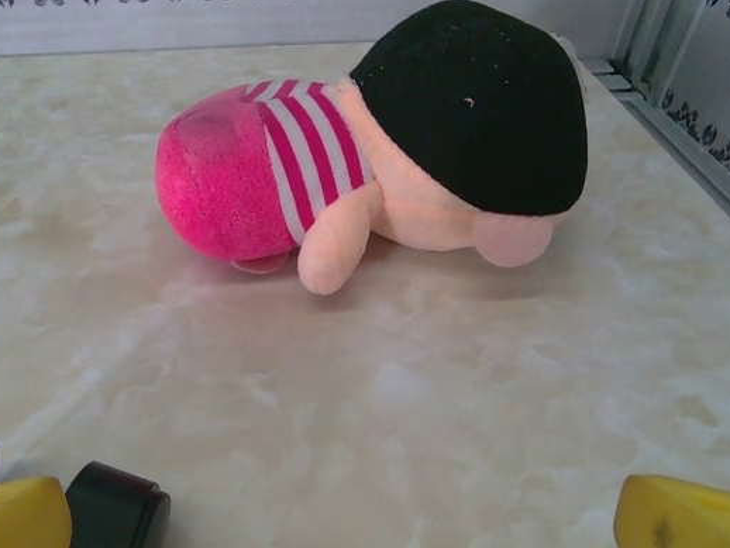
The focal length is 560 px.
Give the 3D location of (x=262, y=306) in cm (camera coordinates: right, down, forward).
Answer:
(-4.3, 1.4, 23.2)

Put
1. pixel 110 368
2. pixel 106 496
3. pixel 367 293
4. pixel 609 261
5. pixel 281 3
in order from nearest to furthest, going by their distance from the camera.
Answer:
pixel 106 496, pixel 110 368, pixel 367 293, pixel 609 261, pixel 281 3

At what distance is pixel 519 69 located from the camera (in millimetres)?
208

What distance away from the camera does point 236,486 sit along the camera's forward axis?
174mm

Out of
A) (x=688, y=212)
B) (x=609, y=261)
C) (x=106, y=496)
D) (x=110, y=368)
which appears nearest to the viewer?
(x=106, y=496)

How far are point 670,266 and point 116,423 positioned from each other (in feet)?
0.80

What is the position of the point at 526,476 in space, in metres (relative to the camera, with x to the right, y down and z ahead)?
(0.053, 0.067, 0.181)

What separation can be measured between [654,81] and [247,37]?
32.5 cm

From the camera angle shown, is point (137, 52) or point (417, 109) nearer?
point (417, 109)

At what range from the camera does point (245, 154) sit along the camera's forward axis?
0.691ft

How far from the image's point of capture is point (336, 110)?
0.22 metres

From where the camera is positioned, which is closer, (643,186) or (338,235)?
(338,235)

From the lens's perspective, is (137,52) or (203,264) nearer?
(203,264)

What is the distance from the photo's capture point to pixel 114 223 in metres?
0.27

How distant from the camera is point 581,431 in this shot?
0.19m

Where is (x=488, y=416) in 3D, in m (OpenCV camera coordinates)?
(0.044, 0.051, 0.198)

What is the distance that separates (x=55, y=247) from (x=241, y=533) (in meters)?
0.17

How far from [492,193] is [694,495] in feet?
0.47

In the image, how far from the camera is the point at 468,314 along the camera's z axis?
23.3 cm

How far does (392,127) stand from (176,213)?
0.300ft

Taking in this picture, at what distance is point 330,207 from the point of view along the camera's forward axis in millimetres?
218

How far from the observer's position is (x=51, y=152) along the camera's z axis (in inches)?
12.39

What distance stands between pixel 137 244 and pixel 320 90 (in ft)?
0.37
